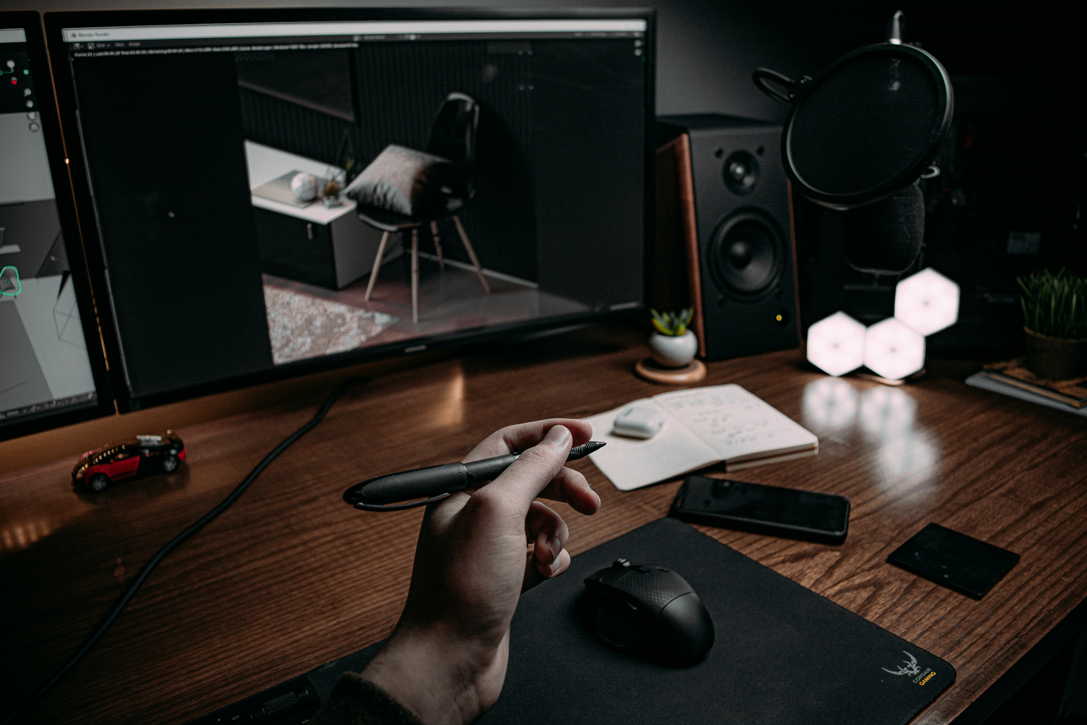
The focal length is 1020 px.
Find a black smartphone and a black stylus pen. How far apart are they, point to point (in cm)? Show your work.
Black smartphone: pixel (762, 509), depth ≈ 80.1 cm
Black stylus pen: pixel (437, 482), depth ≈ 59.0 cm
Difference across the image ≈ 23.8 cm
Depth difference = 80.1 − 59.0 = 21.1 cm
Distance = √(difference across the image² + depth difference²) = √(23.8² + 21.1²) = 31.8 cm
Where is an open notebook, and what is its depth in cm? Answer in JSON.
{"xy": [700, 436], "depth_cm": 91.9}
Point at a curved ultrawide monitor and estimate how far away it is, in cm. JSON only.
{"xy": [350, 179], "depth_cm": 92.4}
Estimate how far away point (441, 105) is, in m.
0.948
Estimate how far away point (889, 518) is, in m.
0.798
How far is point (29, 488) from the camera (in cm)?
87.2
